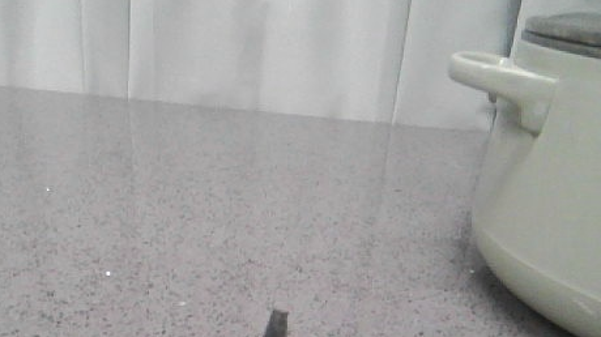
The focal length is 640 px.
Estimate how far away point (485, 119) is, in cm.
75.7
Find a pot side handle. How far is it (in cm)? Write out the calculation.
Pixel: (491, 73)
Opposite edges: (449, 65), (547, 107)
Size in pixels = √((547 - 449)² + (107 - 65)²) = 107 px
Real size ≈ 5.1 cm
Distance from the camera = focal length · real size / size in pixels = 640 · 5.1 / 107 = 30.5 cm
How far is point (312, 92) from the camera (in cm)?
76.9
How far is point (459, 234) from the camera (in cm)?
44.4
